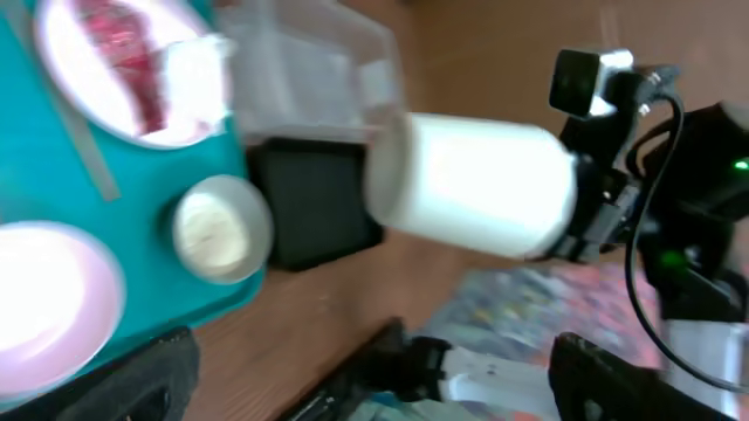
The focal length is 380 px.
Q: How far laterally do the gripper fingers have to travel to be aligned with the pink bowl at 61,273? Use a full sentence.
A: Lining my fingers up with the pink bowl at 61,273 takes a sideways move of 25.9 cm to the left.
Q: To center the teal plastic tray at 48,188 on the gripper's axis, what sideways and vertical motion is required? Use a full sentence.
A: The gripper should go 28.3 cm to the left and 5.3 cm down.
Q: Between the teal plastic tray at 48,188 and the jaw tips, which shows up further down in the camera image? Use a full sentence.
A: In the camera image, the jaw tips appear further down.
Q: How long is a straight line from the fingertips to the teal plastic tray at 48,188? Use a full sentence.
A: Measured at the fingertips, my distance to the teal plastic tray at 48,188 is 36.9 cm.
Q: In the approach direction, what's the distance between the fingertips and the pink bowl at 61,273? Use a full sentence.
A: Looking down the gripper's axis, the fingertips are behind the pink bowl at 61,273 by 18.5 cm.
